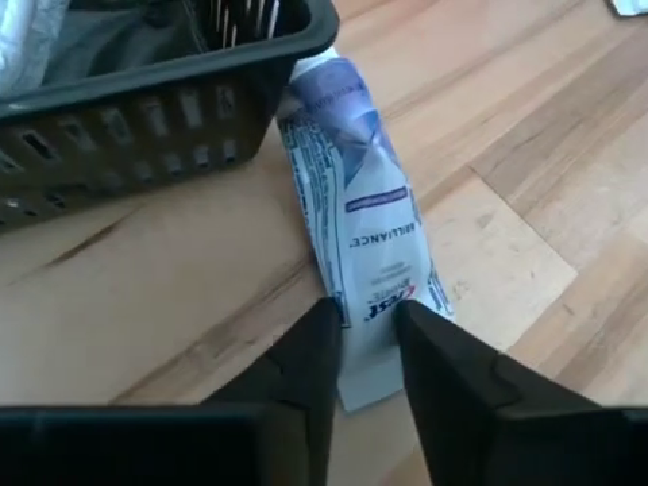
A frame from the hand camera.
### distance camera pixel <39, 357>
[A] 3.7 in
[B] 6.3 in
A

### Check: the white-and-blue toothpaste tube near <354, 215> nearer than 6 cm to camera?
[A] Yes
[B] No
B

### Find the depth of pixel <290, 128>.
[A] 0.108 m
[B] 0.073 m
A

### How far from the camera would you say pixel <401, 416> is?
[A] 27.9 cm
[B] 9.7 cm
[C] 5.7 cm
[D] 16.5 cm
B

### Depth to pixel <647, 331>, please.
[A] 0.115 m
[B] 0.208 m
A

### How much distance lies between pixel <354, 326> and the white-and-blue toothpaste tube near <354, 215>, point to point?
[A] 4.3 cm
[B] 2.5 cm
B

